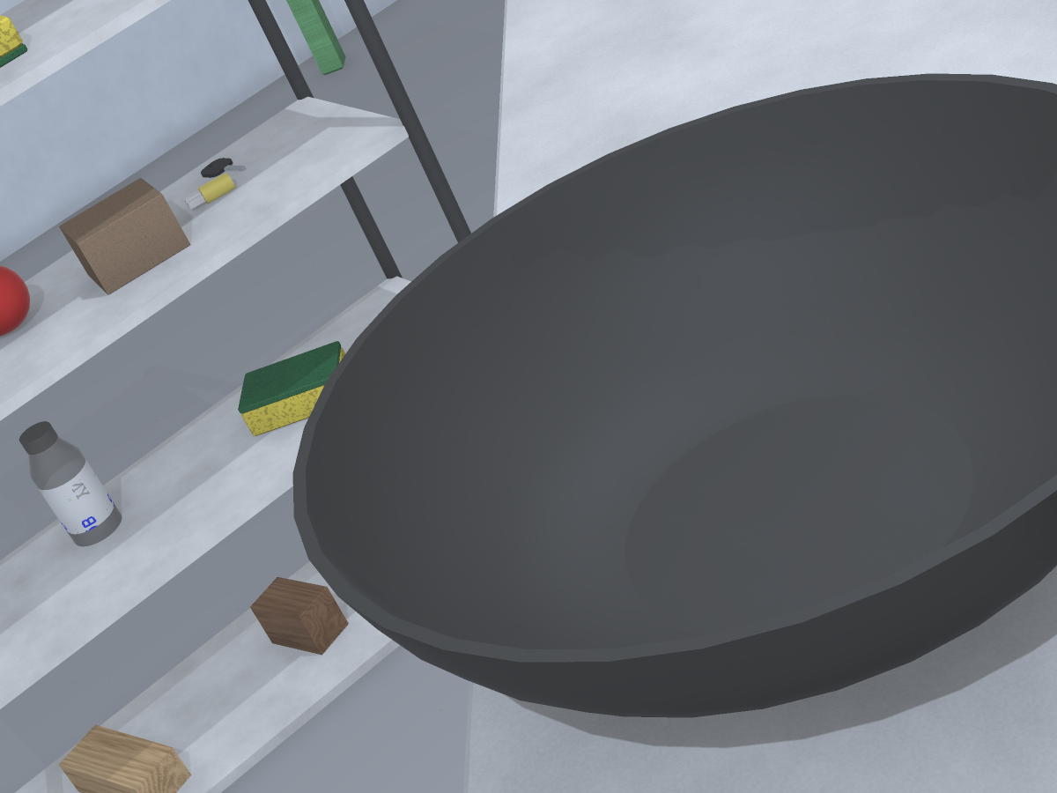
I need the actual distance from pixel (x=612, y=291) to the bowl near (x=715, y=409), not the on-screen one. Approx. 4.2 cm.
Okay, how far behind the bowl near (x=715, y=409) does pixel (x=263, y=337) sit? Approx. 188.1 cm.
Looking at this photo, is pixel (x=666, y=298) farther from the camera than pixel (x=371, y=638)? No.
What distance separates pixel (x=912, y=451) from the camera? Approx. 40.1 cm.
